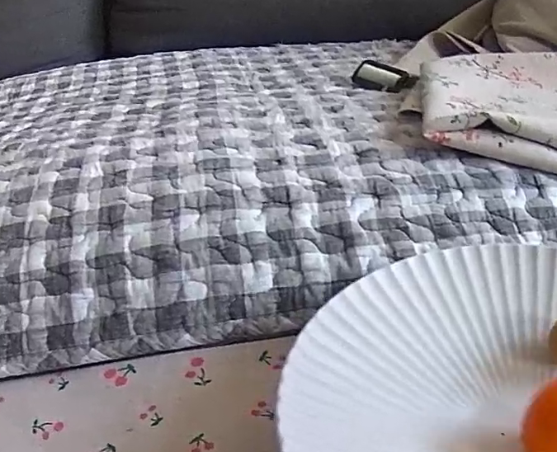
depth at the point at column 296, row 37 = 76.3 centimeters
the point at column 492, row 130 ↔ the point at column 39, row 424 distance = 31.9 centimeters
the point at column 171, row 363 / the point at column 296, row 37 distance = 55.3 centimeters
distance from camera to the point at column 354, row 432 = 22.7 centimeters
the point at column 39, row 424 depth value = 28.6 centimeters
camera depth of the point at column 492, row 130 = 37.9 centimeters
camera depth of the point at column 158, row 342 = 31.4 centimeters
